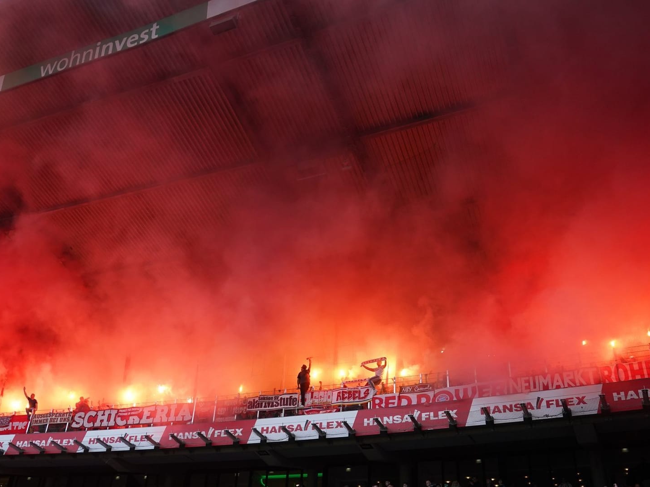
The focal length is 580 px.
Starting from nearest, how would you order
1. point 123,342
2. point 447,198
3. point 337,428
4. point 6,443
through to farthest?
point 337,428, point 6,443, point 447,198, point 123,342

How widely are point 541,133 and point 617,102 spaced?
1761 millimetres

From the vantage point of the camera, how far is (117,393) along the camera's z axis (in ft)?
66.4

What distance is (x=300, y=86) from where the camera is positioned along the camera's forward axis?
14.8m

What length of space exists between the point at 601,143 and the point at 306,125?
741cm

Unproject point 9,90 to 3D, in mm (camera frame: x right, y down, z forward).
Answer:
(-8313, -4023, 15141)

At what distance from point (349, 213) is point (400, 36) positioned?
5803 millimetres

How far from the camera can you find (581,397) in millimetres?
9830

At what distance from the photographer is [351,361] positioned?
738 inches

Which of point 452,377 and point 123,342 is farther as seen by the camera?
point 123,342

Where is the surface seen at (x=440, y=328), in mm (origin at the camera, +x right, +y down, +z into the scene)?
(3493, 2568, 17827)

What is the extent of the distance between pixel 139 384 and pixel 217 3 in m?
13.1

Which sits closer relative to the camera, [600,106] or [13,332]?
[600,106]

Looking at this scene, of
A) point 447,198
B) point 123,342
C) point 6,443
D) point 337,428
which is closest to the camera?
point 337,428

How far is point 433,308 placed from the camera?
18.0 m

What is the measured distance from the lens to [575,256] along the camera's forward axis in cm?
1555

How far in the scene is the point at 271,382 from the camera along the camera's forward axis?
1927 centimetres

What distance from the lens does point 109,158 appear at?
674 inches

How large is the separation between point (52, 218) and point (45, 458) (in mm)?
8556

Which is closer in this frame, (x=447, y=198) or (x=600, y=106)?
(x=600, y=106)

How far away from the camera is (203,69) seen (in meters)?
14.5

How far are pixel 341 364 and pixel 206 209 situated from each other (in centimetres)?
654

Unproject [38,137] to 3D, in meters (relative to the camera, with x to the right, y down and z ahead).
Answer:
(-8.31, -3.06, 16.67)
